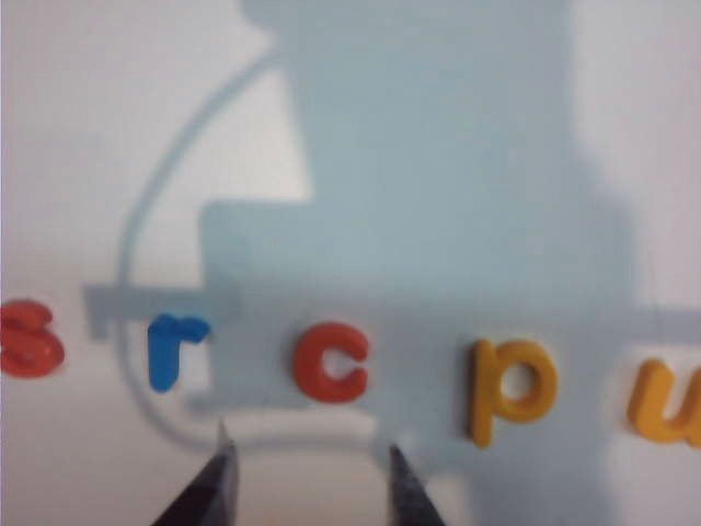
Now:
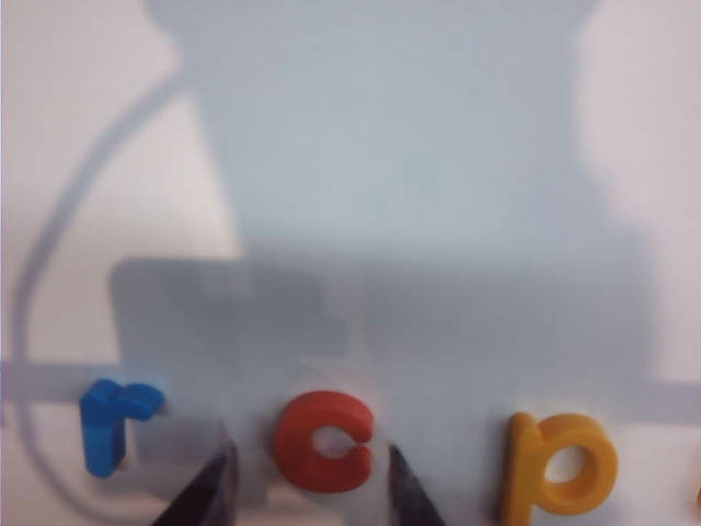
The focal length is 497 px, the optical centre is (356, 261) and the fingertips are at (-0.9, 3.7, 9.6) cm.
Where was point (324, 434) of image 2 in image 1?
[331, 357]
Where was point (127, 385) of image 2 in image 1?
[182, 319]
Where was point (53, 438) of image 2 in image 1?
[138, 355]
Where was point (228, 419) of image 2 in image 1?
[261, 343]
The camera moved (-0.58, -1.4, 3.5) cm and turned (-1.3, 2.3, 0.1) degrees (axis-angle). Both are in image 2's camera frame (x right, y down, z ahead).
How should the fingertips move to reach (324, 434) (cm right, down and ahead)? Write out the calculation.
Match in image 1: (331, 357)
Lens distortion: small
Without the rotation = (331, 357) rotated by (1.3, -2.3, -0.1) degrees = (311, 346)
Shift in y = 346 - 434 = -88 px
Pixels from centre = 346 - 261 = 85 px
Depth = (focal length · move down - pixels from centre · move ahead) / shift = (497 · (-1.4) - 85 · 3.5) / (-88) = (-695.8 - 297.5) / (-88) = -993.3 / (-88) = 11.3 cm
Right of the camera = (x - centre x) · depth / focal length = (324 - 356) · 11.3 / 497 = -0.7 cm
Down from the camera = (y - centre y) · depth / focal length = (434 - 261) · 11.3 / 497 = 3.9 cm
From the fingertips = (right, down, depth) - fingertips = (-0.7, 3.9, 11.3) - (-0.9, 3.7, 9.6) = (0.2, 0.2, 1.7) cm
Would closing now pinch that exact spot? maybe
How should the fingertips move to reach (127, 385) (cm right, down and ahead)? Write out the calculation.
Match in image 1: (182, 319)
Lens distortion: small
Without the rotation = (182, 319) rotated by (1.3, -2.3, -0.1) degrees = (160, 309)
Shift in y = 309 - 385 = -76 px
Pixels from centre = 309 - 261 = 48 px
Depth = (focal length · move down - pixels from centre · move ahead) / shift = (497 · (-1.4) - 48 · 3.5) / (-76) = (-695.8 - 168) / (-76) = -863.8 / (-76) = 11.4 cm
Right of the camera = (x - centre x) · depth / focal length = (127 - 356) · 11.4 / 497 = -5.3 cm
Down from the camera = (y - centre y) · depth / focal length = (385 - 261) · 11.4 / 497 = 2.8 cm
From the fingertips = (right, down, depth) - fingertips = (-5.3, 2.8, 11.4) - (-0.9, 3.7, 9.6) = (-4.4, -0.9, 1.8) cm
Would closing now pinch that exact spot? no
